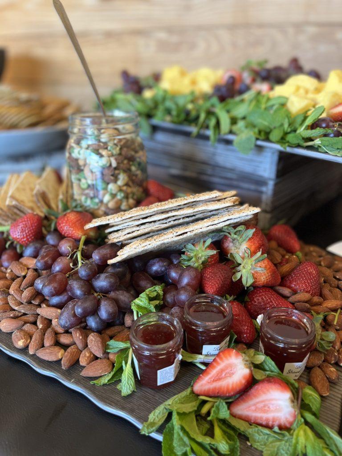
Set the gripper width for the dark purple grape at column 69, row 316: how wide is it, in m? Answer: Approximately 0.018 meters
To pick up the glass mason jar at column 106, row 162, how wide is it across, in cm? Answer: Approximately 7.7 centimeters
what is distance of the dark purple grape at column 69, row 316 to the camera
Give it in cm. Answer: Approximately 45.9 centimeters
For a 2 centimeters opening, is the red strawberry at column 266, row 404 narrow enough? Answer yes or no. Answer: No
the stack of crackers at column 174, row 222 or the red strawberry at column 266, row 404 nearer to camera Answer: The red strawberry
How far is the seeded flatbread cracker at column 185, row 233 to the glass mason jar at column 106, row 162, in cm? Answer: Approximately 12.5 centimeters
